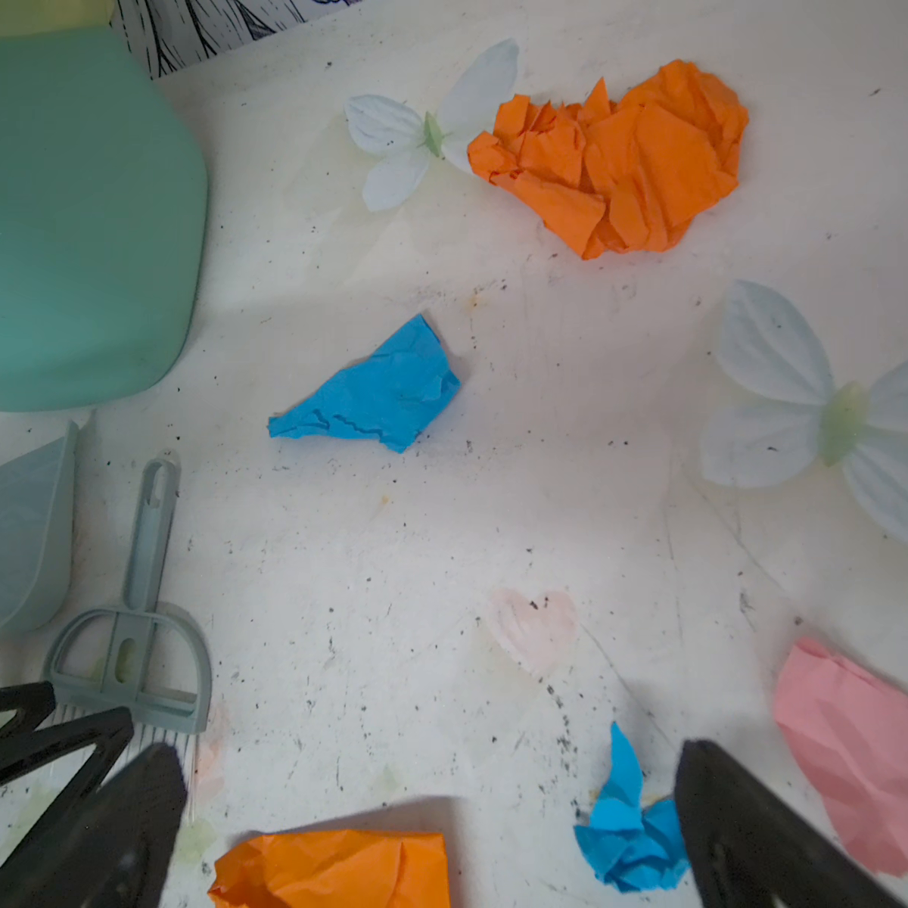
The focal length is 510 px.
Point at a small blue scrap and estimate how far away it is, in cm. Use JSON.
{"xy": [380, 402], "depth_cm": 24.9}
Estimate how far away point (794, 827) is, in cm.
7.1
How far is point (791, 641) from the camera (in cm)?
18.3
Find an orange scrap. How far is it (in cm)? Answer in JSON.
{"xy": [617, 172], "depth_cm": 23.2}
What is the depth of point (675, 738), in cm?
18.7
